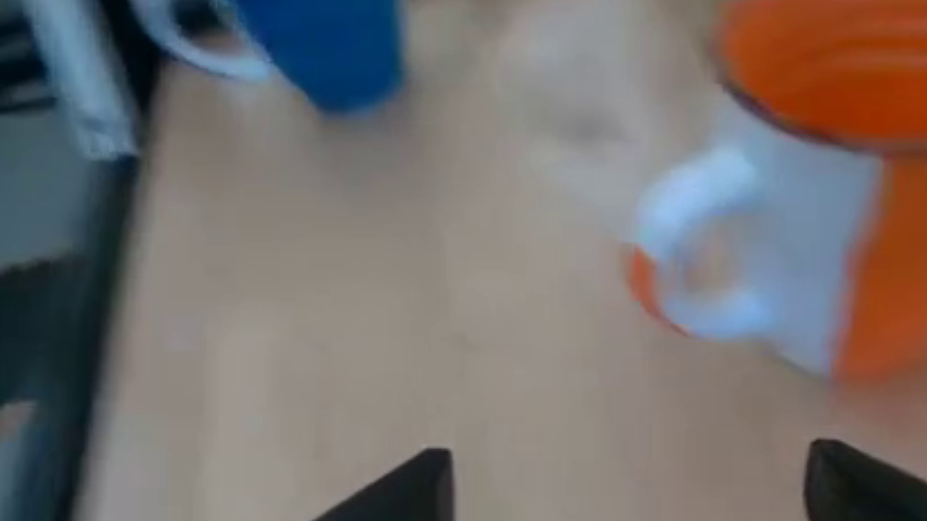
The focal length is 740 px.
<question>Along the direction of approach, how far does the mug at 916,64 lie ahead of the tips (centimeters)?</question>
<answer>Something like 12.3 cm.</answer>
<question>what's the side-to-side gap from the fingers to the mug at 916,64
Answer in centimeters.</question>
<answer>Close to 8.8 cm to the right.</answer>
